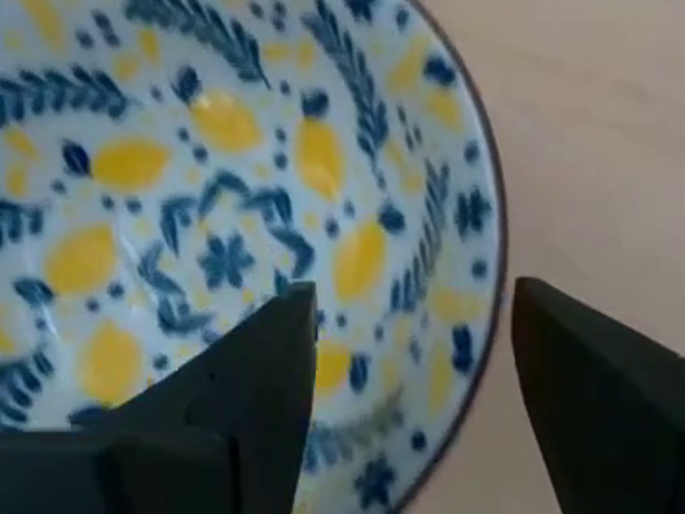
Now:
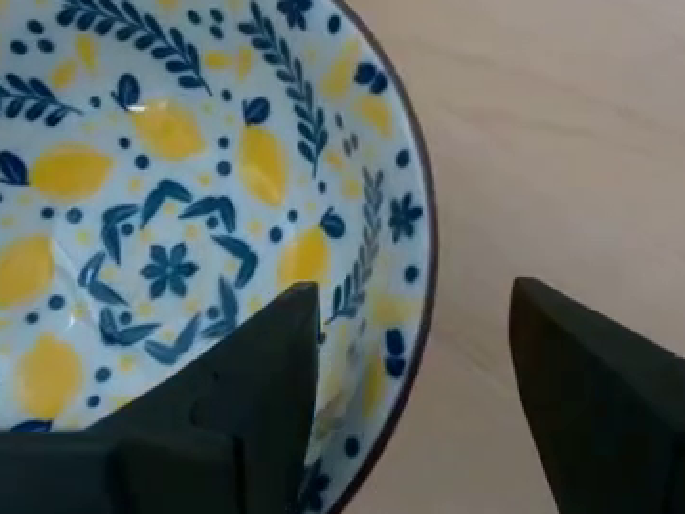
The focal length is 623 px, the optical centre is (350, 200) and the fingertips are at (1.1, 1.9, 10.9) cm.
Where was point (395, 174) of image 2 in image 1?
[462, 169]
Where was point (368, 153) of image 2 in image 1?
[432, 148]
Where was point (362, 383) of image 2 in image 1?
[426, 378]
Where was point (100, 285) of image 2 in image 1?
[159, 275]
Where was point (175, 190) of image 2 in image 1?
[231, 182]
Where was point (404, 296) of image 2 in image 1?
[471, 292]
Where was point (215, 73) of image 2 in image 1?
[274, 67]
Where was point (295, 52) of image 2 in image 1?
[359, 46]
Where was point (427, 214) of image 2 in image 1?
[496, 209]
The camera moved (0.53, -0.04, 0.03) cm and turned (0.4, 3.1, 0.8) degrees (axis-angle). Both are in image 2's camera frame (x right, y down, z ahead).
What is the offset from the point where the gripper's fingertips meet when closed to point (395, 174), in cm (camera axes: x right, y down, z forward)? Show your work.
Match in image 1: (462, 169)
Lens distortion: small
Corrected for the turn = (462, 169) rotated by (-0.4, -3.1, -0.8) degrees = (427, 172)
Parallax in x = 427 - 395 = 32 px
Pixels from centre = 427 - 350 = 77 px
Depth = (focal length * move right - pixels from centre * move ahead) / parallax = (623 * 0.53 - 77 * 0.03) / 32 = (330.19 - 2.31) / 32 = 327.88 / 32 = 10.2 cm
Right of the camera = (x - centre x) * depth / focal length = (395 - 350) * 10.2 / 623 = 0.7 cm
Down from the camera = (y - centre y) * depth / focal length = (174 - 200) * 10.2 / 623 = -0.4 cm
Offset = (right, down, depth) - fingertips = (0.7, -0.4, 10.2) - (1.1, 1.9, 10.9) = (-0.4, -2.3, -0.7) cm
Would the fingertips close on that exact spot? no
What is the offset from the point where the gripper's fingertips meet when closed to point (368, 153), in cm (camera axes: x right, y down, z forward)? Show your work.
Match in image 1: (432, 148)
Lens distortion: small
Corrected for the turn = (432, 148) rotated by (-0.4, -3.1, -0.8) degrees = (397, 152)
Parallax in x = 397 - 368 = 29 px
Pixels from centre = 397 - 350 = 47 px
Depth = (focal length * move right - pixels from centre * move ahead) / parallax = (623 * 0.53 - 47 * 0.03) / 29 = (330.19 - 1.41) / 29 = 328.78 / 29 = 11.3 cm
Right of the camera = (x - centre x) * depth / focal length = (368 - 350) * 11.3 / 623 = 0.3 cm
Down from the camera = (y - centre y) * depth / focal length = (153 - 200) * 11.3 / 623 = -0.9 cm
Offset = (right, down, depth) - fingertips = (0.3, -0.9, 11.3) - (1.1, 1.9, 10.9) = (-0.8, -2.8, 0.4) cm
Would the fingertips close on that exact spot? no
